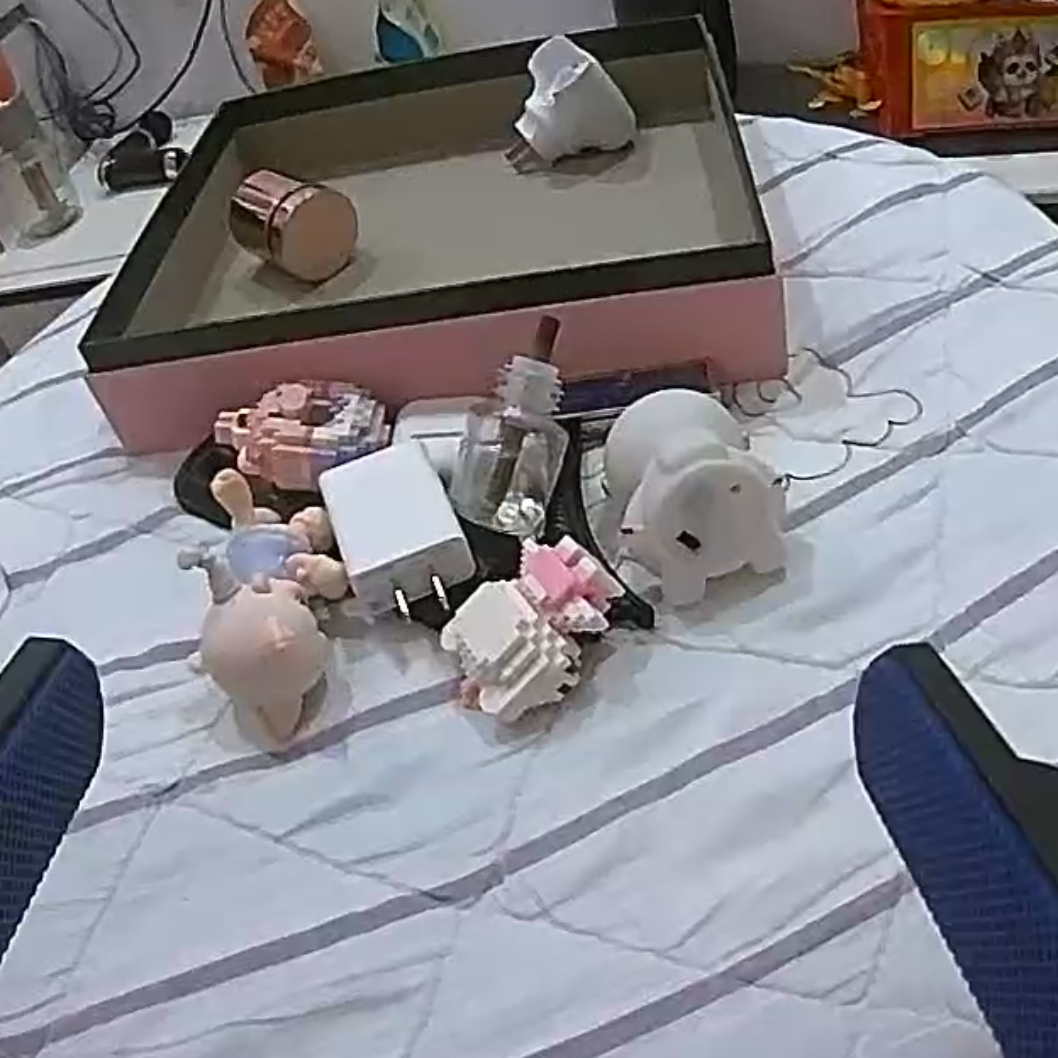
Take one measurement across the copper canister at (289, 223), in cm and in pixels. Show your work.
Real span ≈ 6.9 cm
Edge pixels: (232, 195), (353, 255)
Apparent span = √((353 - 232)² + (255 - 195)²) = 135 px
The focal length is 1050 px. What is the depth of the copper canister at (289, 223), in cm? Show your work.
Depth = focal length · real span / apparent span = 1050 · 6.9 / 135 = 53.7 cm
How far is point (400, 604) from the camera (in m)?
0.336
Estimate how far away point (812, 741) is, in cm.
27.0
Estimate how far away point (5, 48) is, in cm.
134.8
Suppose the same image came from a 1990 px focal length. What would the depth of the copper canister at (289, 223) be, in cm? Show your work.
Depth = focal length · real span / apparent span = 1990 · 6.9 / 135 = 101.7 cm
